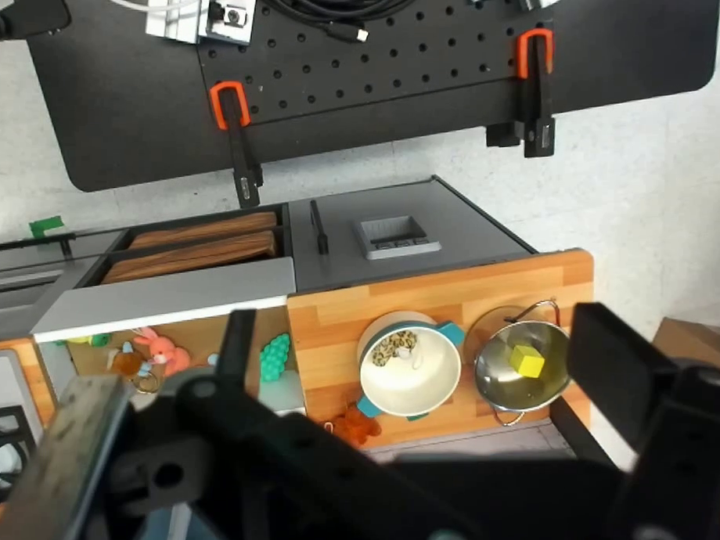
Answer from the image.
Of the two, point 131,136 and point 516,299, the farther is point 516,299.
Of the two, point 495,440 and point 203,466, the farther is point 495,440.
Of the two, point 291,497 and point 626,376, the farther is point 626,376.
Between point 495,440 and point 527,279, the distance is two hundred thirty-one millimetres.
